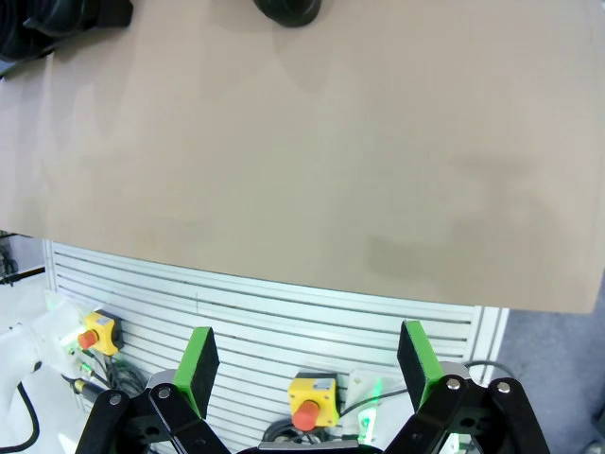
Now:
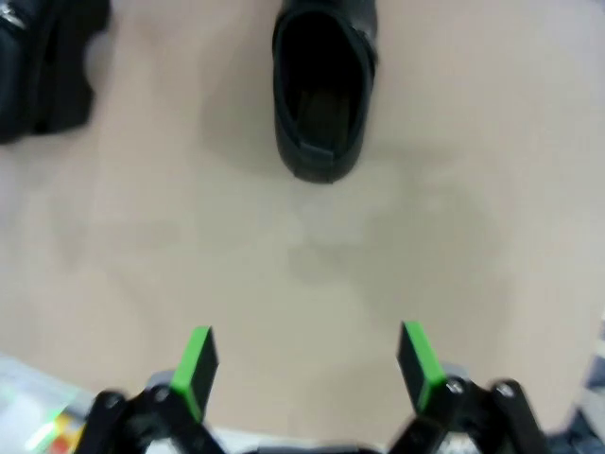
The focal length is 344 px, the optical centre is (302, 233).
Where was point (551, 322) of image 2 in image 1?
[548, 160]
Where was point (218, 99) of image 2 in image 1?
out of view
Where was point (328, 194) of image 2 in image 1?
[304, 38]
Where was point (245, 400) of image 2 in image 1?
[237, 235]
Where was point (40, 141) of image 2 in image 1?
[91, 48]
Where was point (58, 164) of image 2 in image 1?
[104, 60]
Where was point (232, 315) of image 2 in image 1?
[227, 148]
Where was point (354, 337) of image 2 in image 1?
[332, 159]
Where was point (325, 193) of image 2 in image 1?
[302, 38]
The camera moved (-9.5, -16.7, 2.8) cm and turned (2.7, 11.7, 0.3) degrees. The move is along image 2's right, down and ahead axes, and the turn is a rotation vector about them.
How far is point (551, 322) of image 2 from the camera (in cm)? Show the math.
Same point in image 1: (548, 160)
Lens distortion: too large to triangulate
Depth by eye ~ 31.8 cm
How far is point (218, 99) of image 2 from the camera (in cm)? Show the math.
Same point in image 1: out of view, so can't triangulate
Depth by eye ~ 32.1 cm
